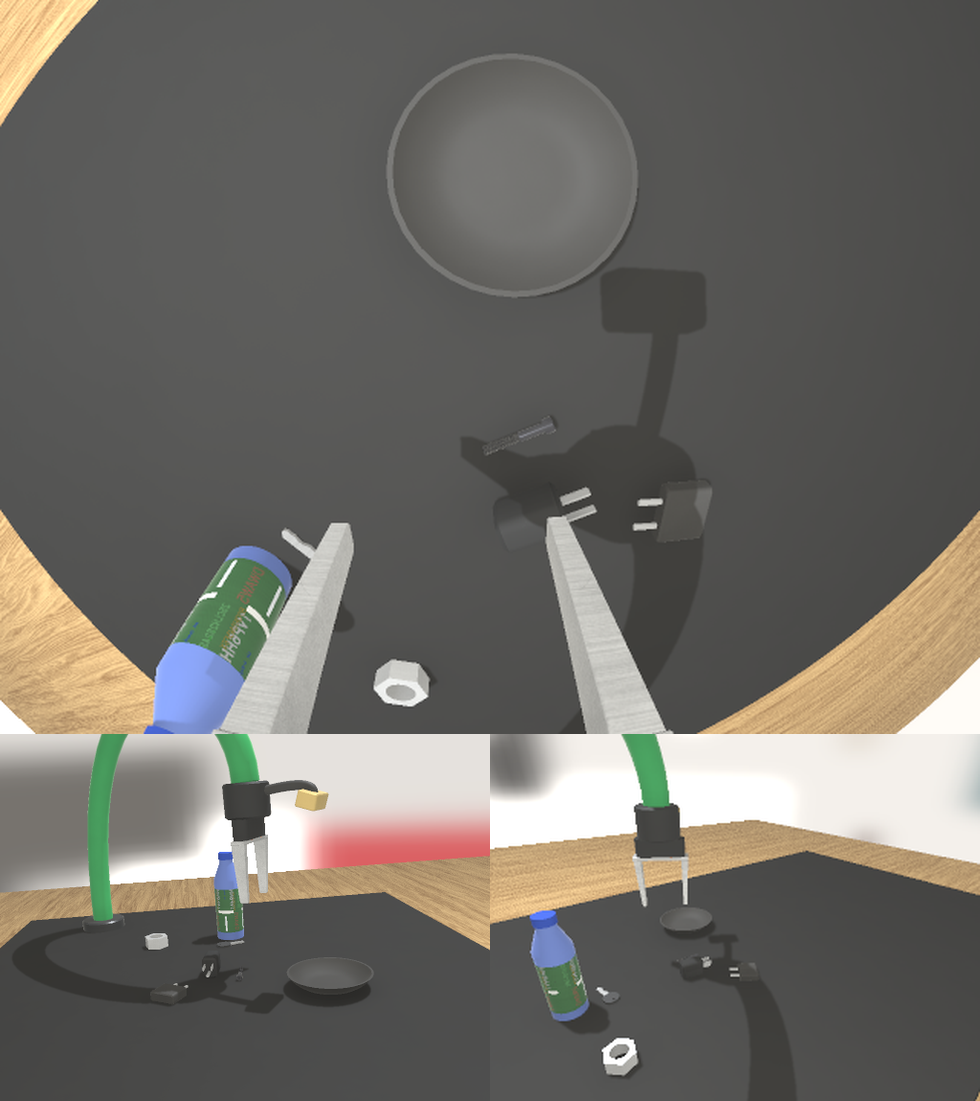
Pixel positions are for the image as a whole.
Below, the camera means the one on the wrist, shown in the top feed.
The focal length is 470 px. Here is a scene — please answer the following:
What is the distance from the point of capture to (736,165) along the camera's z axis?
0.782 ft

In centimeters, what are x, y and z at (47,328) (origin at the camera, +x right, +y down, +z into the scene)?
(-32.6, -2.8, 23.7)

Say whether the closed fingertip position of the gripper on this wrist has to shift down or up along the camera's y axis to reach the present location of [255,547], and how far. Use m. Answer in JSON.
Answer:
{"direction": "down", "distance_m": 0.071}

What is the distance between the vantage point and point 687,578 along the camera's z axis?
316mm

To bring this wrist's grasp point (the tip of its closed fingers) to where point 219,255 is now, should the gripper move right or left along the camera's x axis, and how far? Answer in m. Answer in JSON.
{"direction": "left", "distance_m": 0.142}

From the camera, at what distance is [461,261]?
9.18 inches

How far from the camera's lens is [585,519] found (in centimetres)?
29.4

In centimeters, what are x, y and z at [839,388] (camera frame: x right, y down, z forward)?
(25.8, 1.5, 28.2)

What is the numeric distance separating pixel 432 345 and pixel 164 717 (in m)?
0.255

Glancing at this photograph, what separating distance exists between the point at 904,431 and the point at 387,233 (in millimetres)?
441

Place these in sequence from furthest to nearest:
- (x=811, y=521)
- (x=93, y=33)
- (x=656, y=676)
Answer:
(x=656, y=676)
(x=811, y=521)
(x=93, y=33)

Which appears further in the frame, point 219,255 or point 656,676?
point 656,676

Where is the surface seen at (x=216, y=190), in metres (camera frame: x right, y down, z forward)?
(-0.156, -0.102, 0.226)

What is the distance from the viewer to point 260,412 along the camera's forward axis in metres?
0.263

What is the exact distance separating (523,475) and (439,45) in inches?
10.03

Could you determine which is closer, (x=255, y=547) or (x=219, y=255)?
(x=219, y=255)

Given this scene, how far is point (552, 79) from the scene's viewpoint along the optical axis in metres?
0.208

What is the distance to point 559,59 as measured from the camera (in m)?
0.219

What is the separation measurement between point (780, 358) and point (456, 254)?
0.219 m

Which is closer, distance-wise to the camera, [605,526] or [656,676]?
[605,526]

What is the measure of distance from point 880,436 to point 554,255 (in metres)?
0.321

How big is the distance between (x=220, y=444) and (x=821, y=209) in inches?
16.64

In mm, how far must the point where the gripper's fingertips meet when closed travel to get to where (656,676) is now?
343

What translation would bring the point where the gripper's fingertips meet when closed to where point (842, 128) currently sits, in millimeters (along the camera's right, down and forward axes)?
(259, -220, 78)

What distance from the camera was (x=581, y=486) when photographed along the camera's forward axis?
28.7 cm

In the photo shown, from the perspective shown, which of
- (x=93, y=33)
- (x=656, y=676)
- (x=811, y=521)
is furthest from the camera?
(x=656, y=676)

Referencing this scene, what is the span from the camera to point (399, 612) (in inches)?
12.19
